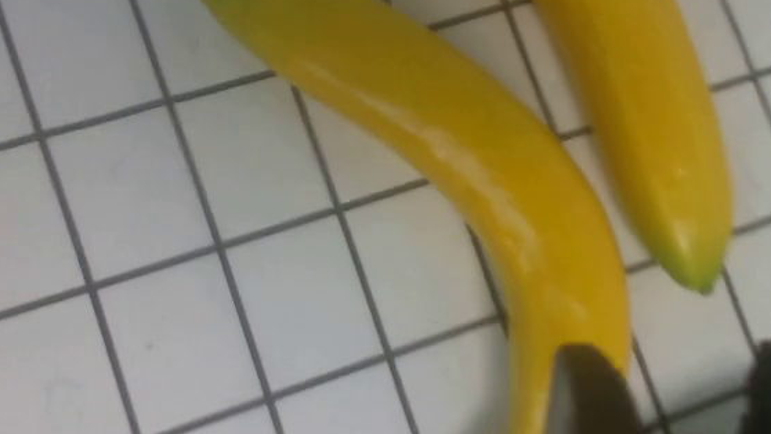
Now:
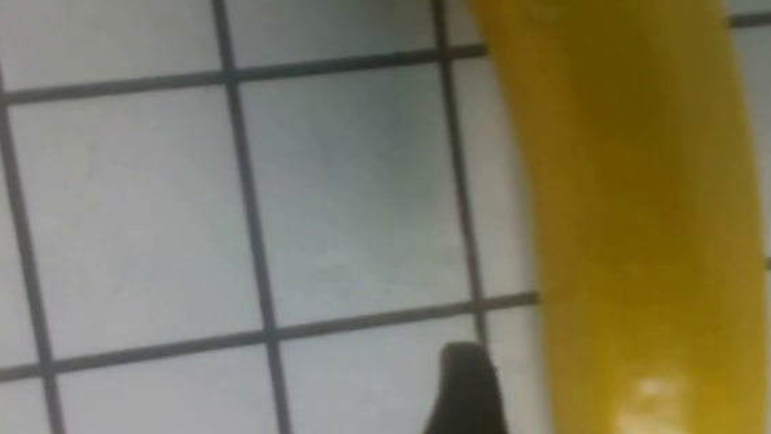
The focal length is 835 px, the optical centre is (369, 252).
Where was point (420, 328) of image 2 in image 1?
hidden
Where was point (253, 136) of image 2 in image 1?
hidden
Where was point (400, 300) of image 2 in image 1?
hidden
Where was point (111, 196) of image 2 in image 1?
[342, 148]
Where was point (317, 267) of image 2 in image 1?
hidden
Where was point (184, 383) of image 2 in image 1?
[405, 248]
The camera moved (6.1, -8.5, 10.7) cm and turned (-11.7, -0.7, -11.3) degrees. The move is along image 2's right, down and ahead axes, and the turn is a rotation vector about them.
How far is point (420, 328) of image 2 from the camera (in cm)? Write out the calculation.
Same point in image 1: hidden, so can't triangulate
Depth by eye: about 18.6 cm
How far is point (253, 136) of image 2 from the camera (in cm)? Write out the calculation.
Same point in image 1: hidden, so can't triangulate
Depth by eye: about 17.9 cm
